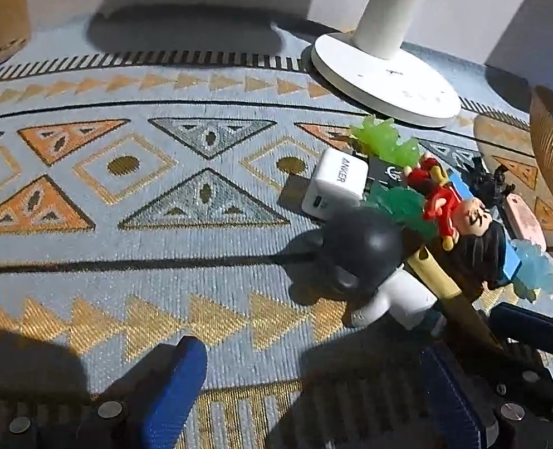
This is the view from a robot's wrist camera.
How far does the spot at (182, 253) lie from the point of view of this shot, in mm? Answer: 154 mm
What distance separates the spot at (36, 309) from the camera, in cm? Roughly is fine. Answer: 12 cm
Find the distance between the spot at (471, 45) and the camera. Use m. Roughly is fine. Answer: 0.37 m
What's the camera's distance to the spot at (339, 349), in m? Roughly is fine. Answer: 0.14 m
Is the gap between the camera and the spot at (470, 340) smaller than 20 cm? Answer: yes
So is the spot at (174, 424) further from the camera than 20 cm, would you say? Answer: no
